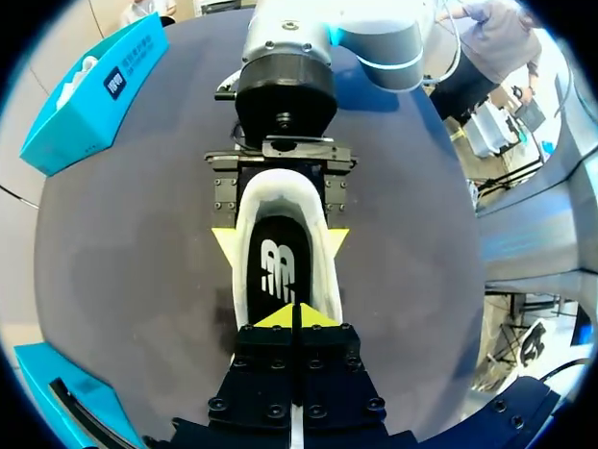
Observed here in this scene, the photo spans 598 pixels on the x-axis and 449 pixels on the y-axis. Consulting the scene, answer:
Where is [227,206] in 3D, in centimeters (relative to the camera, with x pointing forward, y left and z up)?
(16.1, 5.9, 1.5)

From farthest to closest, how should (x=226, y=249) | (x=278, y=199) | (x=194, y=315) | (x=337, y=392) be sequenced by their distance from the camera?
(x=194, y=315) > (x=226, y=249) > (x=278, y=199) > (x=337, y=392)

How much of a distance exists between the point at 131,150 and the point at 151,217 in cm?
13.6

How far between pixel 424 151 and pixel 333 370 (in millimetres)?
344

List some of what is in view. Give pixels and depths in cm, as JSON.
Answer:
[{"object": "black insole", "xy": [279, 264], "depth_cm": 17.5}]

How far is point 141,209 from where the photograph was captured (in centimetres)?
20.7

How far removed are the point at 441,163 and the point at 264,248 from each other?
0.323m

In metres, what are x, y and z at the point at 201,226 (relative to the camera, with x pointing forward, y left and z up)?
(0.212, 0.110, -0.002)

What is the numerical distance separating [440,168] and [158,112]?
0.489m

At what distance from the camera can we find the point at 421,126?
295 millimetres

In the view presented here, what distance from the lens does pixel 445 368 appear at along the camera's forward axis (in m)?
0.196

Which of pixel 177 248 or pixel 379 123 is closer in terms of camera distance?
pixel 177 248

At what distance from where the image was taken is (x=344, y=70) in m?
0.309

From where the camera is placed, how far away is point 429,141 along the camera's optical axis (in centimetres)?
28.8

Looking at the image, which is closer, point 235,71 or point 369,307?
point 369,307

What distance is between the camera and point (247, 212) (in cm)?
12.3

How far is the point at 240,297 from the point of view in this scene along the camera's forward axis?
0.132 metres

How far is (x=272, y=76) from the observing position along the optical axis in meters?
0.092
